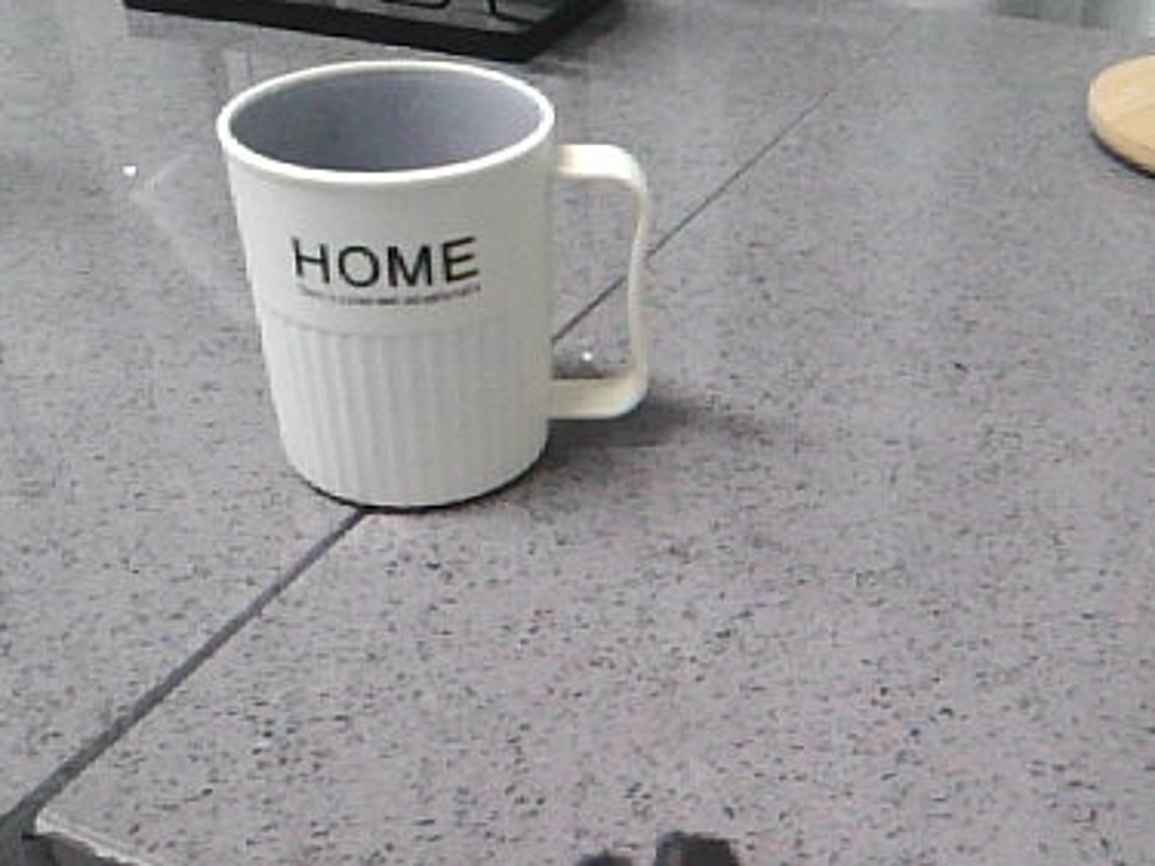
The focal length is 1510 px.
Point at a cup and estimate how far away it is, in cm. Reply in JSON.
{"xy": [392, 183], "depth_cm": 34.9}
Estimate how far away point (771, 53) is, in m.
0.713
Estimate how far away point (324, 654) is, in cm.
36.1
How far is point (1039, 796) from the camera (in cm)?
32.5
